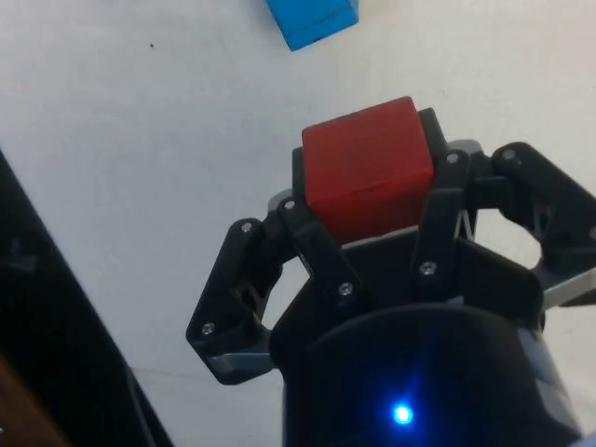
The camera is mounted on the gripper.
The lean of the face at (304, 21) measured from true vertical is 86°.
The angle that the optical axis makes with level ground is 49°.
